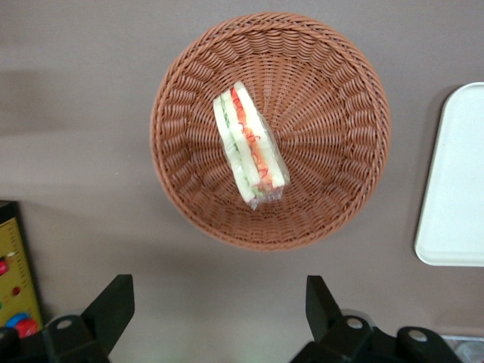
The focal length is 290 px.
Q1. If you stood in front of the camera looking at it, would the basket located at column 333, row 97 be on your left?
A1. Yes.

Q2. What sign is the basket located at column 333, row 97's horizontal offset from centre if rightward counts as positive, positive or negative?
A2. Positive.

